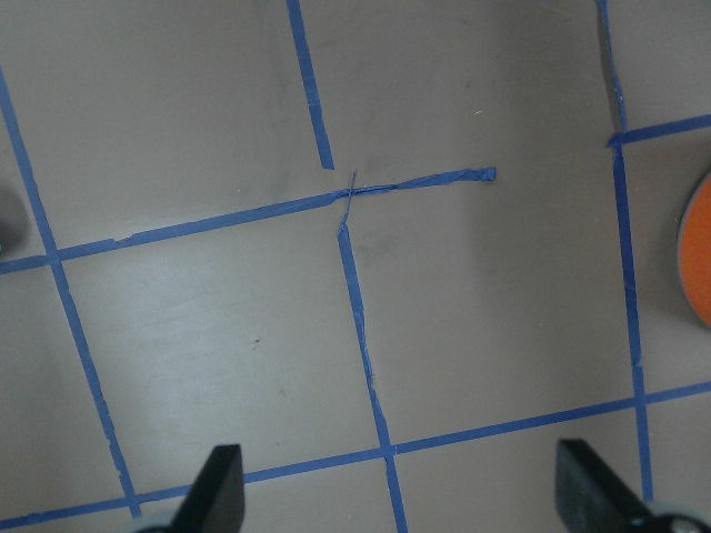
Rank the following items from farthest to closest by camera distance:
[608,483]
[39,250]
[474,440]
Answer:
1. [474,440]
2. [39,250]
3. [608,483]

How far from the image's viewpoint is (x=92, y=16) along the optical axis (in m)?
0.40

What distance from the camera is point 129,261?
0.44 m

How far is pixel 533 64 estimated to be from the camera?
0.41m

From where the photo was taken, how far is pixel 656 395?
0.47 meters

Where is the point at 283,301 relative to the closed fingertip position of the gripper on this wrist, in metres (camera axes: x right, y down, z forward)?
(-0.075, -0.029, 0.285)

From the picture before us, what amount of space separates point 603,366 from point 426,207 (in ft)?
0.72

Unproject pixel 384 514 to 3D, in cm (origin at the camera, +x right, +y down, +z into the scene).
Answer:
(2.7, 23.4, 49.0)

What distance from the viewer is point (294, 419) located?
46.8 centimetres

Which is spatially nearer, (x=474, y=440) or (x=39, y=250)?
(x=39, y=250)

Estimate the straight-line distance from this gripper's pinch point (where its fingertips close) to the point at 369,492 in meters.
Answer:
0.36

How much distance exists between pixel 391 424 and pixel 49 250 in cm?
33.3

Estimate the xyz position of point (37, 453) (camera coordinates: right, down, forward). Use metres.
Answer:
(-0.293, 0.170, 0.470)

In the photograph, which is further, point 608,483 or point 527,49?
point 527,49

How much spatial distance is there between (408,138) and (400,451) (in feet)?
0.92

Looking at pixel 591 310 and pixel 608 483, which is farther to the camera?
pixel 591 310

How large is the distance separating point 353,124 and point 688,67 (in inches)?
10.74

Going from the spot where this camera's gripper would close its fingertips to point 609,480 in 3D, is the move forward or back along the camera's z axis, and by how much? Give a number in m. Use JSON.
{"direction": "back", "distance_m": 0.041}

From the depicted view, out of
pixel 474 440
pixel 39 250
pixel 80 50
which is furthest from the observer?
pixel 474 440

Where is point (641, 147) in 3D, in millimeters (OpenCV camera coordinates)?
(235, -100, 425)

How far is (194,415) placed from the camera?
1.528ft

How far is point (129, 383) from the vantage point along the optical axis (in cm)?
45.8

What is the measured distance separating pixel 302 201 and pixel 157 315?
0.529 ft

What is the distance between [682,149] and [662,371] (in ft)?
0.64

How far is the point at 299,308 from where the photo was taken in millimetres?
447

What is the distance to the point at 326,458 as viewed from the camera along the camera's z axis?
0.48 m

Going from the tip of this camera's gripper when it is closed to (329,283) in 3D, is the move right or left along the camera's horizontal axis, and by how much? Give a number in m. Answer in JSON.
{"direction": "left", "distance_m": 0.036}
